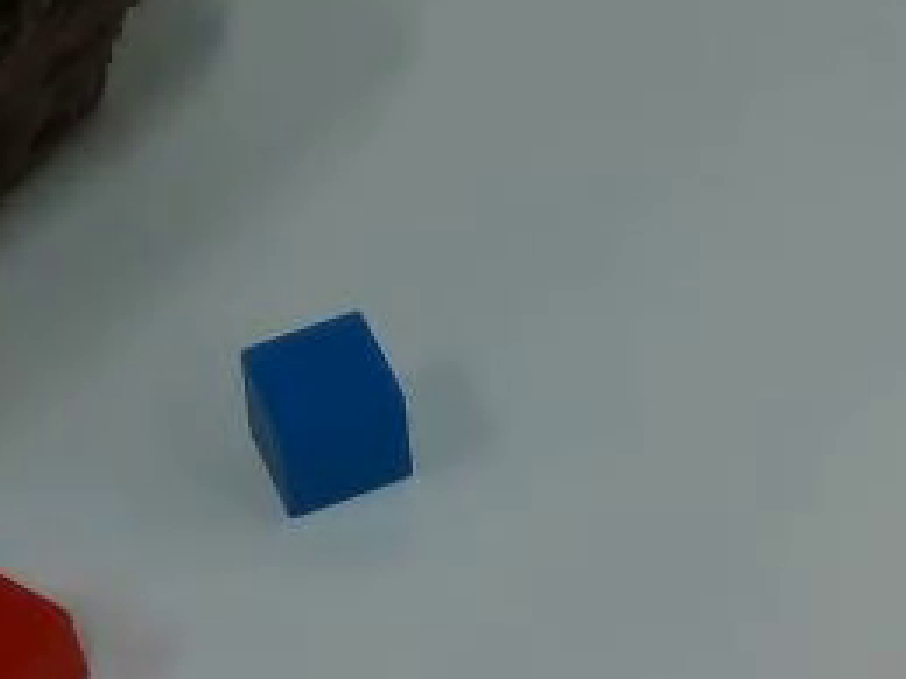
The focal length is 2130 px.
**The small blue cube at column 323, row 393 less wide than 0.08 m?
Options: No | Yes**
Yes

